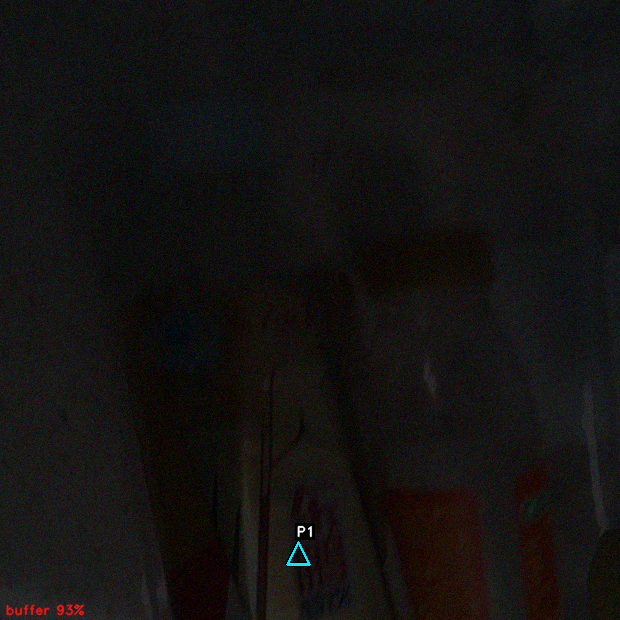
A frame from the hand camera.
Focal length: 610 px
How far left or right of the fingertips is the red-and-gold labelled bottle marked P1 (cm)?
0.3 cm right.

